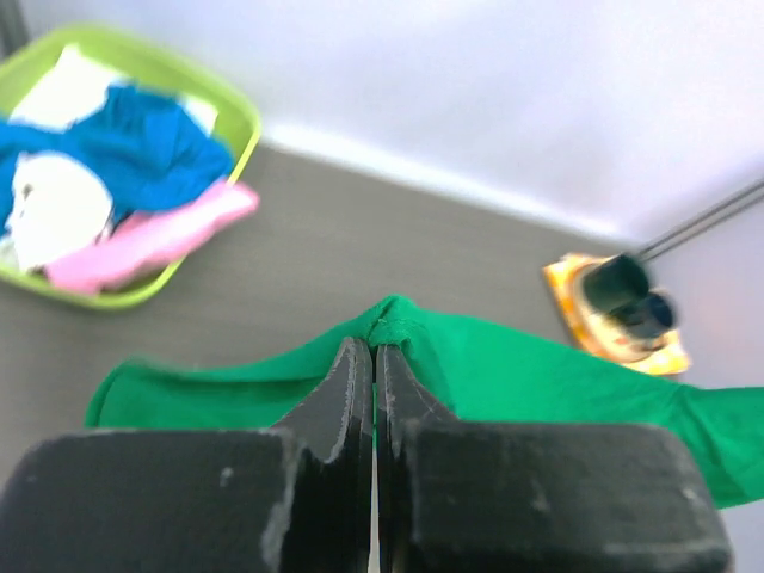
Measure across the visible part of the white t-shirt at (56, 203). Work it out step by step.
Physical size ~ 10.3 cm
Edges: (42, 154), (71, 252)
Size in pixels = sqrt((71 - 42)**2 + (252 - 154)**2) = 102 px
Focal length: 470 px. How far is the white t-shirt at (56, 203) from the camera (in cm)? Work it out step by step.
Depth = focal length * physical size / size in pixels = 470 * 10.3 / 102 = 47.5 cm
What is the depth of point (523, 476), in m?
0.032
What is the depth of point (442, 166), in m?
0.830
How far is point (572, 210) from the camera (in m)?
0.939
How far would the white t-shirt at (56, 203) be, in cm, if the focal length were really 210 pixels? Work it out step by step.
Depth = focal length * physical size / size in pixels = 210 * 10.3 / 102 = 21.2 cm
